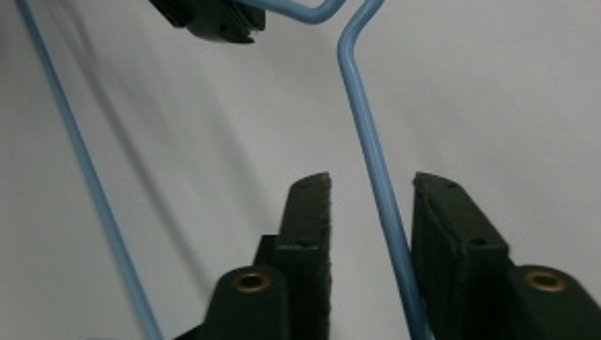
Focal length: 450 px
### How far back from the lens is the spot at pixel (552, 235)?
about 7.1 in

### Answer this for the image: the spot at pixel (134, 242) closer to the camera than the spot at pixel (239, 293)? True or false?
false

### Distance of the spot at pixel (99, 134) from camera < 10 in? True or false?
true

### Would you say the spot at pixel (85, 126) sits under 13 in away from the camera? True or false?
true

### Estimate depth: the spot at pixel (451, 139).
about 8.1 in

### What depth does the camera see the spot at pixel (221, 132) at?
about 8.1 in

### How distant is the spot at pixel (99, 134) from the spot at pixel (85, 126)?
about 0.3 in

